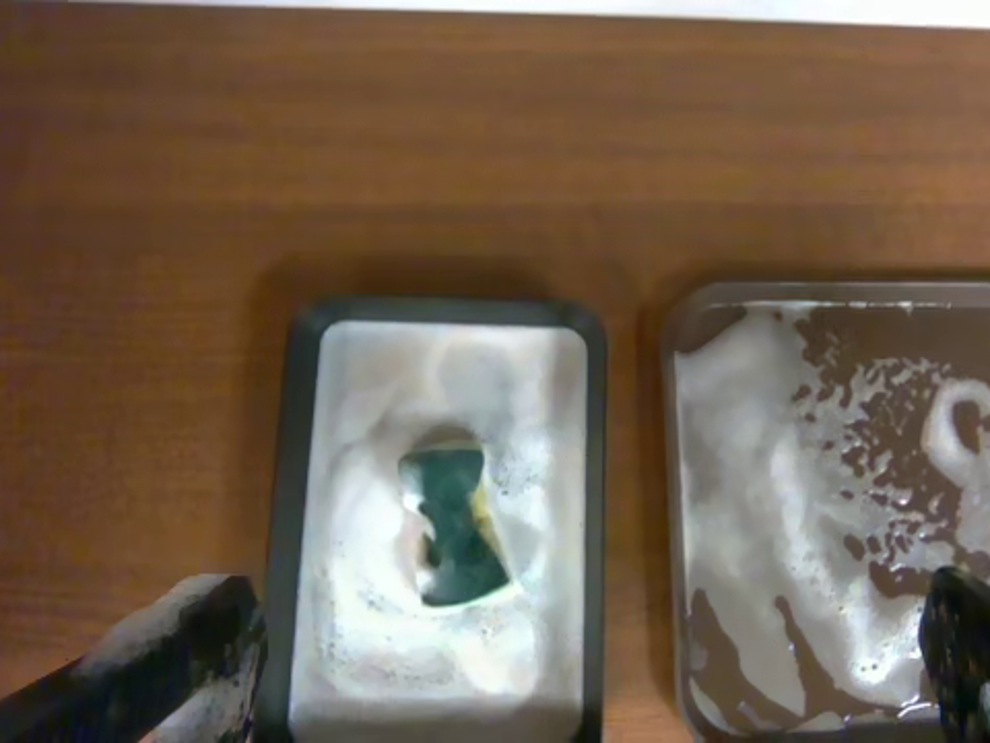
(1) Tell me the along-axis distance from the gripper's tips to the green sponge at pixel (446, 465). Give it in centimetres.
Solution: Something like 25.5 centimeters.
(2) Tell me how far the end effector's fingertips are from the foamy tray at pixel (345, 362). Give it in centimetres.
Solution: 36.8 centimeters, roughly.
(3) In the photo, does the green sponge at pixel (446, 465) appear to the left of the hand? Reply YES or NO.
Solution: YES.
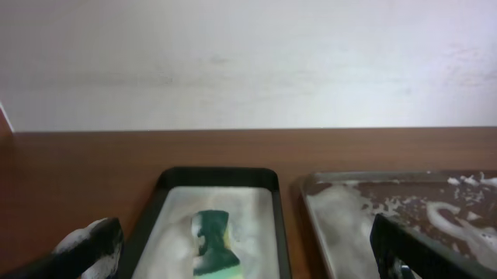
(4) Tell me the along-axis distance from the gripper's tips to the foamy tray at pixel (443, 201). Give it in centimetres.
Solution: Something like 25.1 centimeters.
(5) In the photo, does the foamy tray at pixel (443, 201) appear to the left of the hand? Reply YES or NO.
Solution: NO.
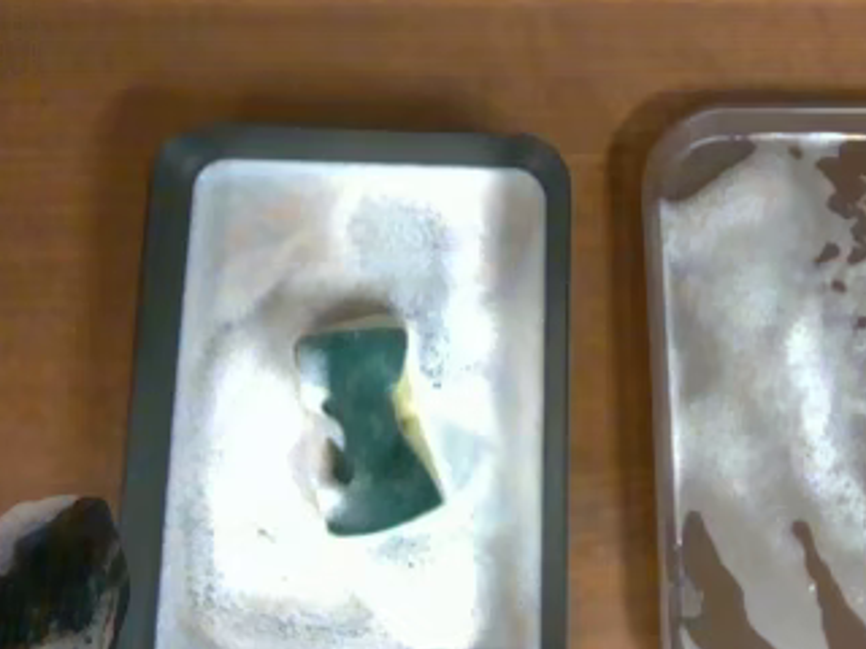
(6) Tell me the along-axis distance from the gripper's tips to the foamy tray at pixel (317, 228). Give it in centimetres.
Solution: Something like 31.2 centimeters.
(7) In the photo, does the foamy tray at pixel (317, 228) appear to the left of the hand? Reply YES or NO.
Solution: YES.
